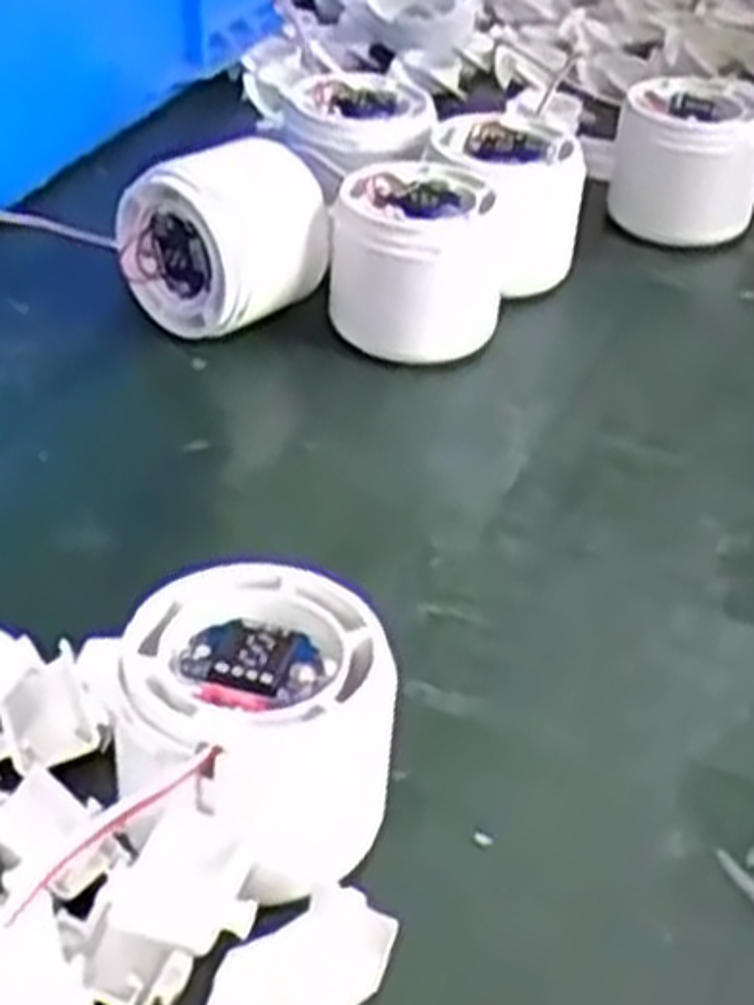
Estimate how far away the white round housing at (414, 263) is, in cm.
52.1
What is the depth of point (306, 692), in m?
0.301
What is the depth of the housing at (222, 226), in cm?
51.4
